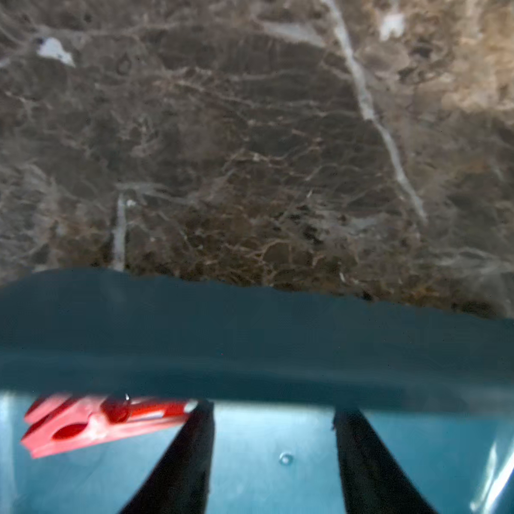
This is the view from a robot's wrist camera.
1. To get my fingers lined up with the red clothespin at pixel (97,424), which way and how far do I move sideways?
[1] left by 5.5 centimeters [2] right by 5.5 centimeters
[1] left by 5.5 centimeters
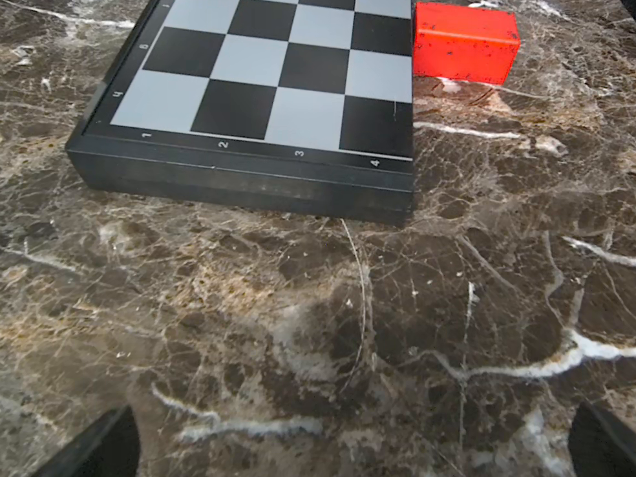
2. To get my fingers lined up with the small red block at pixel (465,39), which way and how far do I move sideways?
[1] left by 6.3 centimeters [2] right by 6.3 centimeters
[2] right by 6.3 centimeters
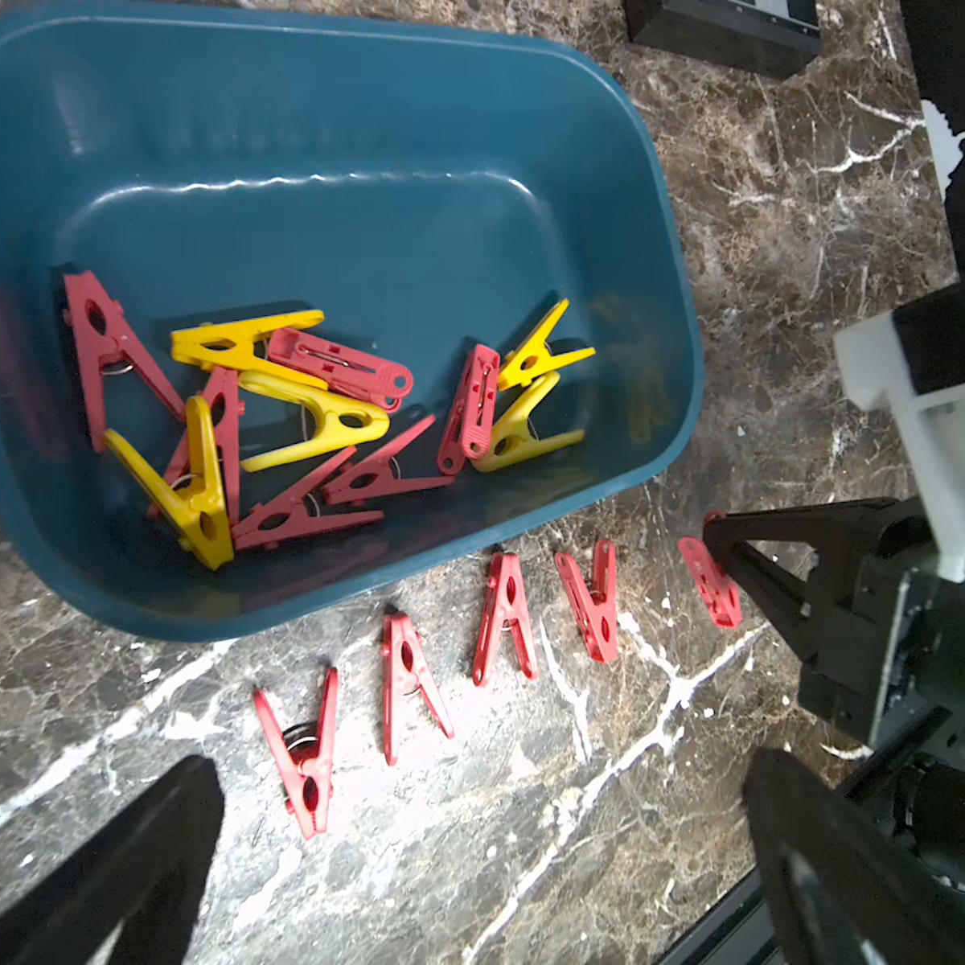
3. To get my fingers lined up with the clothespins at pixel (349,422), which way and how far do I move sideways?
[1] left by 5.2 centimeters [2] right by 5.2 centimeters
[1] left by 5.2 centimeters
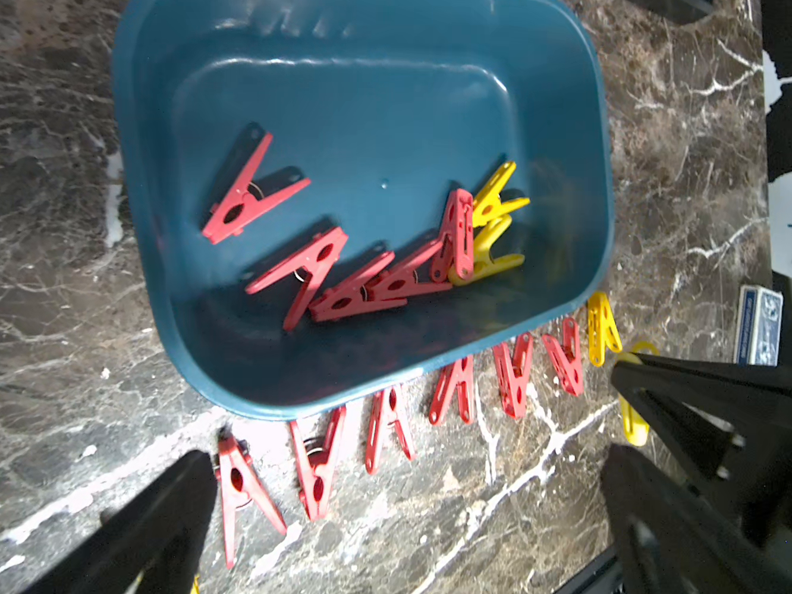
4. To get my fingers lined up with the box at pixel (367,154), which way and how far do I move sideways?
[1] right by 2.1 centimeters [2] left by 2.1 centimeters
[2] left by 2.1 centimeters
